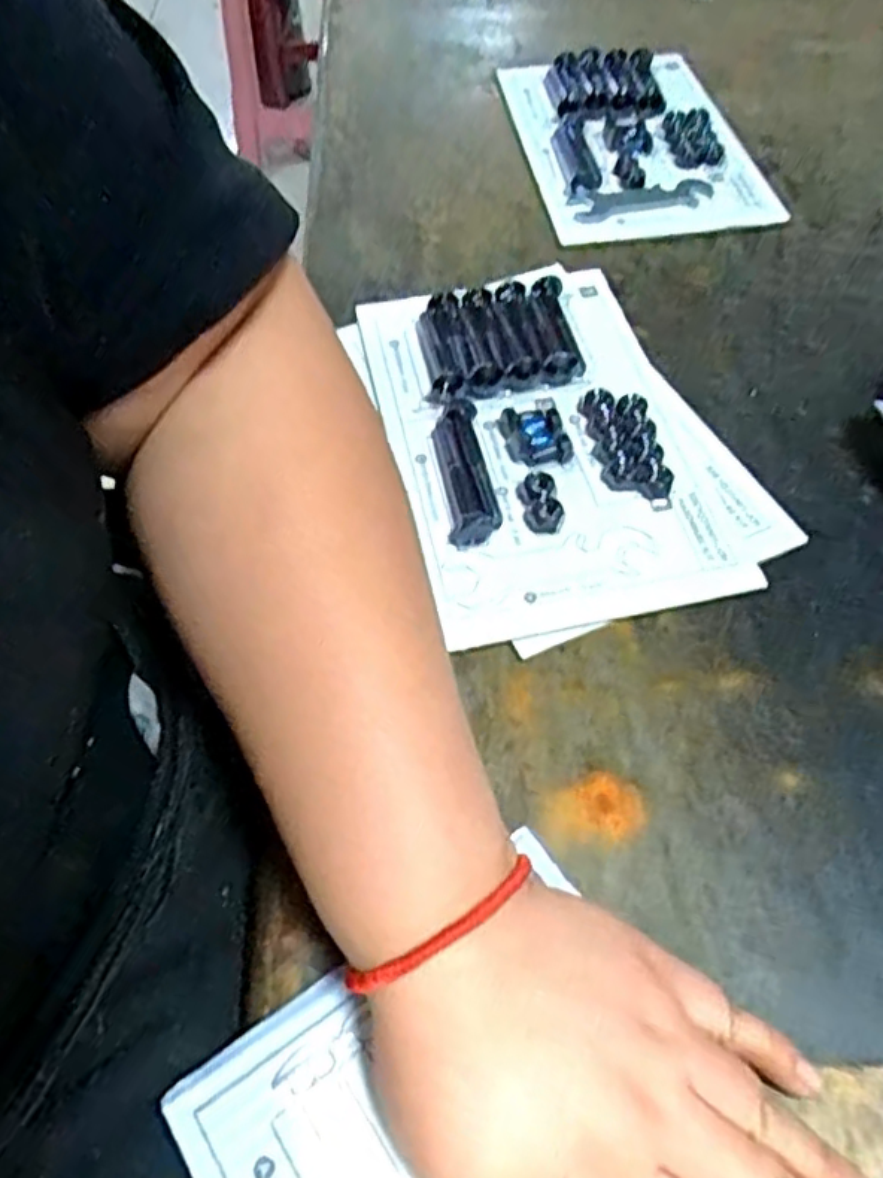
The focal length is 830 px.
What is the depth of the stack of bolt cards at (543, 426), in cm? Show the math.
Edges: (516, 275), (635, 616)
Real span ≈ 18.6 cm
Span in pixels = sqrt((635 - 516)^2 + (616 - 275)^2) = 361 px
Depth = focal length * real span / span in pixels = 830 * 18.6 / 361 = 42.8 cm
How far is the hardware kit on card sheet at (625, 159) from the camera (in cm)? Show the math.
Edges: (497, 72), (788, 219)
Real span ≈ 23.3 cm
Span in pixels = sqrt((788 - 497)^2 + (219 - 72)^2) = 326 px
Depth = focal length * real span / span in pixels = 830 * 23.3 / 326 = 59.3 cm
